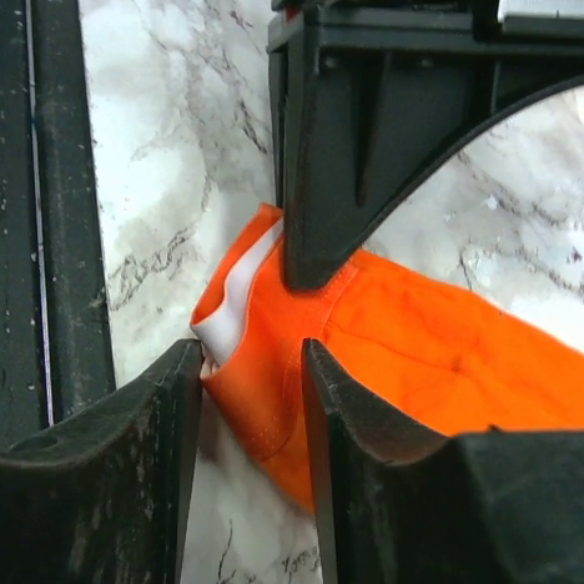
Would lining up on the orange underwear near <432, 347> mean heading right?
Yes
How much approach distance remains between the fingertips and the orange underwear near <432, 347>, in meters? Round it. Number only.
0.02
